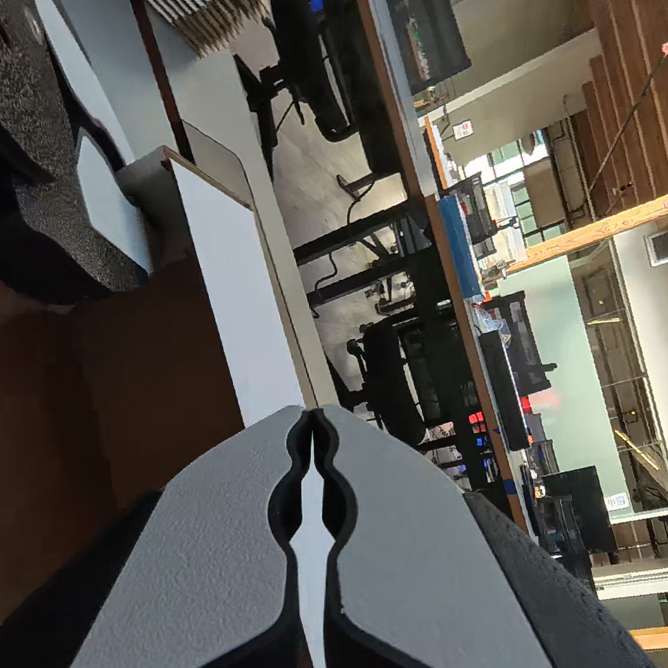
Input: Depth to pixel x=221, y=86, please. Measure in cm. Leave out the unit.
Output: 52.6
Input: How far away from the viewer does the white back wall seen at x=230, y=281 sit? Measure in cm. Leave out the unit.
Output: 17.6
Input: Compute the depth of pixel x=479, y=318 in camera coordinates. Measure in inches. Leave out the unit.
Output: 76.3
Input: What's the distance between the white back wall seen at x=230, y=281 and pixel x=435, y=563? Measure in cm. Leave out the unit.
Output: 12.4
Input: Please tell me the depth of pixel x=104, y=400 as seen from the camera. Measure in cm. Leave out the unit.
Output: 21.4
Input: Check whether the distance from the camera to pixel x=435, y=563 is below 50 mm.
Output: no
